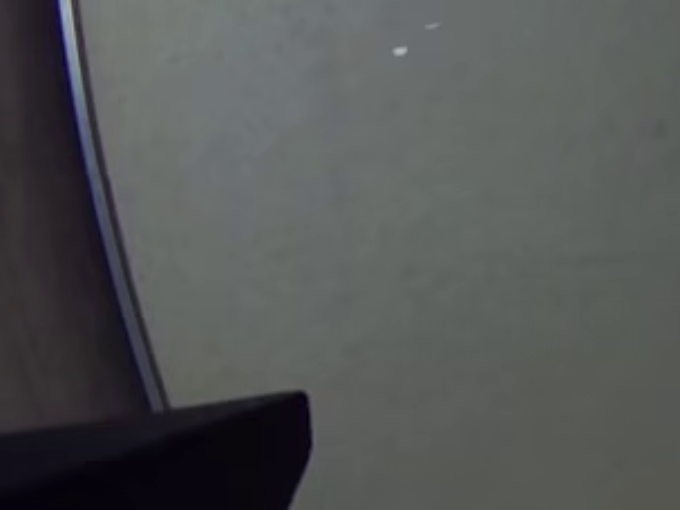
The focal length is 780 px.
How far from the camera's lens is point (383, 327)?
605 millimetres

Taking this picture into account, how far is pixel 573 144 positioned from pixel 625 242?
0.263ft

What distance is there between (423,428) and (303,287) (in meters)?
0.15

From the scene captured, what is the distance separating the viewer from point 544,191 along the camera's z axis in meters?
0.54

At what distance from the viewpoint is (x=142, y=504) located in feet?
0.23

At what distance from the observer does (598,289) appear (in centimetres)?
53.8

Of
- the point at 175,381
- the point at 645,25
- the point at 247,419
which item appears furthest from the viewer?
the point at 175,381

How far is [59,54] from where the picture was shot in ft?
2.04

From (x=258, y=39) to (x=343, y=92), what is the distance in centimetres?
8.4

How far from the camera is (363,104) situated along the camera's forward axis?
1.873ft

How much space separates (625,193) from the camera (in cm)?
51.7

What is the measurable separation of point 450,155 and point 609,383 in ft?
0.68

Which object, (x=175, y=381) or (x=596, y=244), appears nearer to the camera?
(x=596, y=244)

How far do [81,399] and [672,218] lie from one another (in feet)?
1.61

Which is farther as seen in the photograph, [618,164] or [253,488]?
[618,164]

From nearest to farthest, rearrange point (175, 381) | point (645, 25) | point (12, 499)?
1. point (12, 499)
2. point (645, 25)
3. point (175, 381)

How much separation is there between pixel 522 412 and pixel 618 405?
0.07 meters

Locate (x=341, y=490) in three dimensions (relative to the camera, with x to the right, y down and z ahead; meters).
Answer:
(-0.005, 0.204, 0.655)

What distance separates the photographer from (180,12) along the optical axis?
609 mm

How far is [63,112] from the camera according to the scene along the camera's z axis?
62.8 cm

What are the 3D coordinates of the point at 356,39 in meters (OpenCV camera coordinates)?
(0.009, -0.159, 0.562)

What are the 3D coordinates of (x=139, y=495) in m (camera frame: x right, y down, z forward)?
(-0.020, 0.023, 0.070)

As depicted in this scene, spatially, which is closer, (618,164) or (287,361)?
(618,164)
